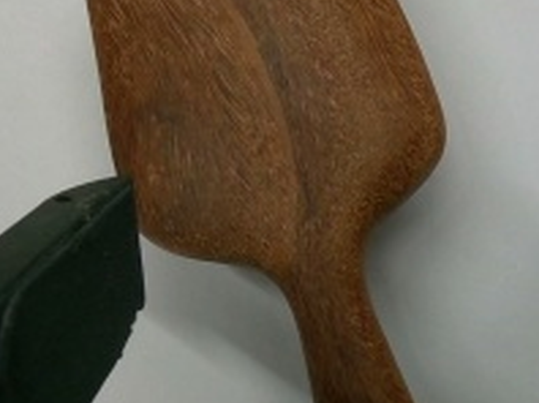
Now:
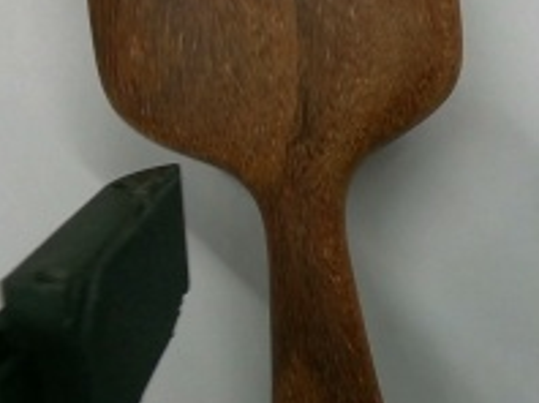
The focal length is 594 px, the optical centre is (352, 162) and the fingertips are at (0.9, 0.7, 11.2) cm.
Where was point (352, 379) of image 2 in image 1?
out of view
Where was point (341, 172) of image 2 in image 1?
[352, 242]
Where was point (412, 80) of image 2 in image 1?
[400, 147]
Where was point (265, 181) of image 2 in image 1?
[282, 264]
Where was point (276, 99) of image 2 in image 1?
[279, 187]
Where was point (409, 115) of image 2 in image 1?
[405, 179]
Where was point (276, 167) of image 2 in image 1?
[290, 248]
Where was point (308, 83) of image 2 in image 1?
[305, 167]
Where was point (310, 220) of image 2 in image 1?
[331, 291]
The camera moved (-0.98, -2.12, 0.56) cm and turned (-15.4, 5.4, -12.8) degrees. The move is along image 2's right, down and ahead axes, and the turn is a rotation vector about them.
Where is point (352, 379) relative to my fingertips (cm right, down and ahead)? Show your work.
In image 1: out of view, so can't triangulate
Estimated depth ≈ 11.7 cm
Right of the camera = (x − centre x) × depth / focal length = (352 − 352) × 11.7 / 594 = 0.0 cm
Down from the camera = (y − centre y) × depth / focal length = (379 − 162) × 11.7 / 594 = 4.3 cm
From the fingertips = (right, down, depth) − fingertips = (0.0, 4.3, 11.7) − (0.9, 0.7, 11.2) = (-0.9, 3.6, 0.5) cm
Between the fingers? no
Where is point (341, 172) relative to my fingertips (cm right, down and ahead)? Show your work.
In image 1: (352, 242)
Lens distortion: small
Without the rotation = (352, 242) rotated by (15.4, -5.4, 12.8) degrees = (296, 74)
Shift in y = 74 − 172 = -98 px
Pixels from centre = 74 − 162 = -88 px
Depth = (focal length × move down − pixels from centre × move ahead) / shift = (594 × (-2.12) − (-88) × 0.56) / (-98) = (-1259.28 − (-49.28)) / (-98) = -1210 / (-98) = 12.3 cm
Right of the camera = (x − centre x) × depth / focal length = (341 − 352) × 12.3 / 594 = -0.2 cm
Down from the camera = (y − centre y) × depth / focal length = (172 − 162) × 12.3 / 594 = 0.2 cm
From the fingertips = (right, down, depth) − fingertips = (-0.2, 0.2, 12.3) − (0.9, 0.7, 11.2) = (-1.1, -0.5, 1.1) cm
Between the fingers? maybe
